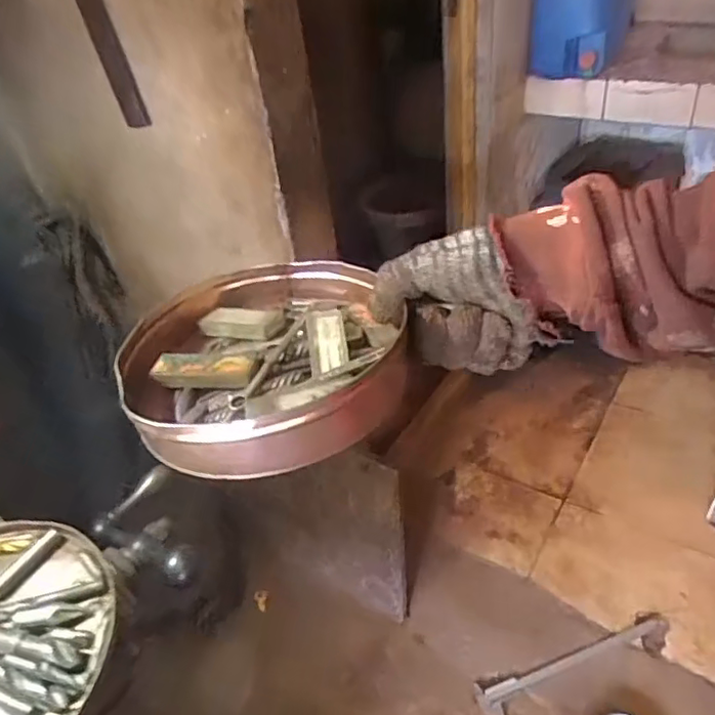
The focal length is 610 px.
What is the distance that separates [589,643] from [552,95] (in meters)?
1.203

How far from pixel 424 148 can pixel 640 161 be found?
2.233 feet

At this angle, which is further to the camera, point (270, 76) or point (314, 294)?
point (270, 76)

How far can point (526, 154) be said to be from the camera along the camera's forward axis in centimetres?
171.0

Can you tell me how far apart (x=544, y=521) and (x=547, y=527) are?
0.018m

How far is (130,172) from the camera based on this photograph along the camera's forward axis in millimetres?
1025

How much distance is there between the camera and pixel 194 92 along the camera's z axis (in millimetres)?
819

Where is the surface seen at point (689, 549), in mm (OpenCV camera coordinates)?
(725, 419, 1338)

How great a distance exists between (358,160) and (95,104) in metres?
0.935

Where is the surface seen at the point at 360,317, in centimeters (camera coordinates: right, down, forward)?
(0.2, -3.2, 48.5)

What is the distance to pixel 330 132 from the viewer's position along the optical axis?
65.94 inches

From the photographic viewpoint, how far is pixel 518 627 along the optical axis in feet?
4.142

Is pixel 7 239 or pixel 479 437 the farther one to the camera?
pixel 479 437

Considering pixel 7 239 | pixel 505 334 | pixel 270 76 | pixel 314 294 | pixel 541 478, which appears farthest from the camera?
pixel 541 478

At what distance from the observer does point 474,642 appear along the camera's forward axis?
1245mm

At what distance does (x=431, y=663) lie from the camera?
121.7cm

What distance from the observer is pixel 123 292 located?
123.8cm

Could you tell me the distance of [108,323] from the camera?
4.148 ft

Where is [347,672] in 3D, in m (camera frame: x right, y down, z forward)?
(-0.019, 0.628, 1.222)

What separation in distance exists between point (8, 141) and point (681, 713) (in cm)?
156.7

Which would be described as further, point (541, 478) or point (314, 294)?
point (541, 478)

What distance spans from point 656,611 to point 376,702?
0.596 meters

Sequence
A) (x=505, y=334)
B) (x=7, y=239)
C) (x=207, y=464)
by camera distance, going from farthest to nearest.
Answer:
(x=7, y=239)
(x=505, y=334)
(x=207, y=464)
